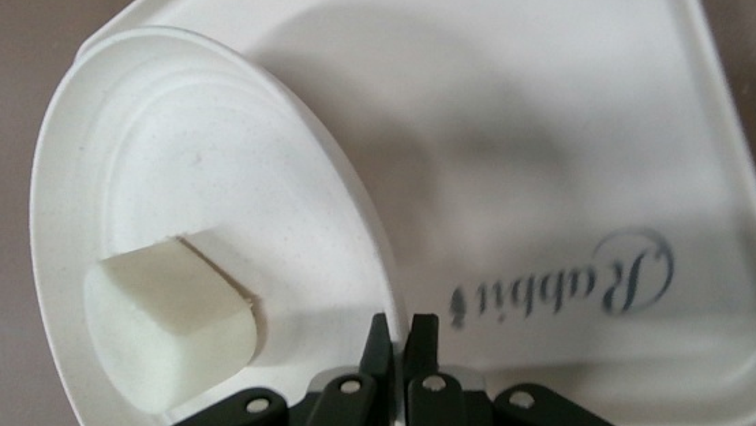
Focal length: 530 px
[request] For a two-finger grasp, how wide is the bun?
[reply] roughly 0.056 meters
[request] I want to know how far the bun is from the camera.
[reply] roughly 0.174 meters
